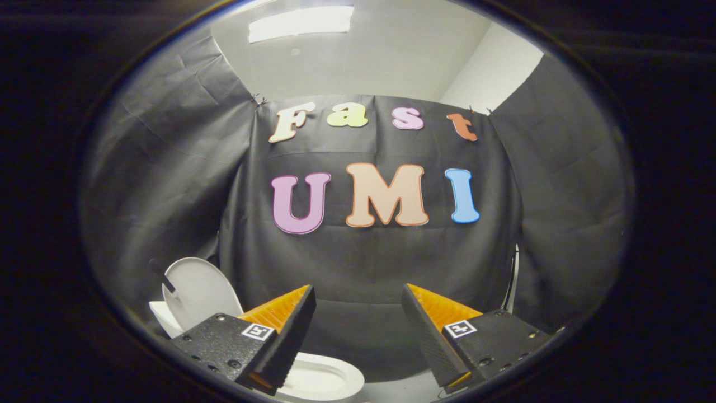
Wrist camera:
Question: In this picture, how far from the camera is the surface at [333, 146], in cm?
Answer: About 87.4 cm from the camera.

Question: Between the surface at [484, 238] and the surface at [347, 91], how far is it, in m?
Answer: Roughly 3.294 m in a straight line.

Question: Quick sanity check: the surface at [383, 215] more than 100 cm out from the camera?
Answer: no

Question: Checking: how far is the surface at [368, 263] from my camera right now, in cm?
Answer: Roughly 65.1 cm.

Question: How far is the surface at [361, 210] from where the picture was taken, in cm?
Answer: 72.7 cm.

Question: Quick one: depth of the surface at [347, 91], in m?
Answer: It's about 2.614 m away.

